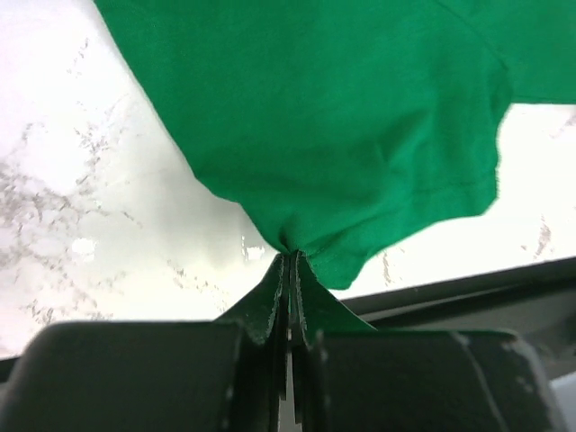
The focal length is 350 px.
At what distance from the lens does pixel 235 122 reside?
5.94 inches

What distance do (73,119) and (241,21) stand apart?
74 millimetres

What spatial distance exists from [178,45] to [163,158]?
4.5cm

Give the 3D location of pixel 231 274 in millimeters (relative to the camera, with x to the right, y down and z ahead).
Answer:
(-31, 30, 181)

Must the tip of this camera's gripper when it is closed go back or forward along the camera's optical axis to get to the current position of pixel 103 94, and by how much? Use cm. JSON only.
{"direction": "back", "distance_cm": 1.8}

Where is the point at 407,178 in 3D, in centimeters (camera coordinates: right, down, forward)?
(6.2, -2.1, 19.0)

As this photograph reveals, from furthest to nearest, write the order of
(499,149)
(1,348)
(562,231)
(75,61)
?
(562,231)
(499,149)
(1,348)
(75,61)

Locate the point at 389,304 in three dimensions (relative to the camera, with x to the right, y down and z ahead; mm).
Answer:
(65, 59, 236)

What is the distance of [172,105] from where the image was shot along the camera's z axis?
0.140m

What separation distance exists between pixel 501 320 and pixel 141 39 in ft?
1.050

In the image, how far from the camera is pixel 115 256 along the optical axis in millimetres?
155

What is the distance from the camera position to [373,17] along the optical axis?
0.153m

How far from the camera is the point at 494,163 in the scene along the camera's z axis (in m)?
0.212

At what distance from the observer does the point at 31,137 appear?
128 mm

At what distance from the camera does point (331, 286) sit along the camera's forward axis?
20.2cm

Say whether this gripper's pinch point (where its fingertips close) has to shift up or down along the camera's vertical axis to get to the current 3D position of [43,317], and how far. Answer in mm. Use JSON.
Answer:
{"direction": "down", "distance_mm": 25}

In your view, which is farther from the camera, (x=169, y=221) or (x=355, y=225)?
(x=355, y=225)

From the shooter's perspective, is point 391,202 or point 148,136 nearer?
point 148,136

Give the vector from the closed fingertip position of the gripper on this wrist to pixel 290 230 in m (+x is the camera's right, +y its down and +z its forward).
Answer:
(0.000, -0.012, 0.022)

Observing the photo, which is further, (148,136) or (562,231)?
(562,231)

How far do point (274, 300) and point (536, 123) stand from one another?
22.1cm

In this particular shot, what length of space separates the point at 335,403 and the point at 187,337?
0.015 meters

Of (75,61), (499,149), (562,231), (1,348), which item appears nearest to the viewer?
(75,61)

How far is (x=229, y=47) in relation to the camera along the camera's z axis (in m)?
0.138

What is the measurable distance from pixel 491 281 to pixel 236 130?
229 mm

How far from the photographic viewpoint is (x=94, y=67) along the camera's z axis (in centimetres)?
12.7

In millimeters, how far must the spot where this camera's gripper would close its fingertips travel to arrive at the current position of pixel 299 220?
28
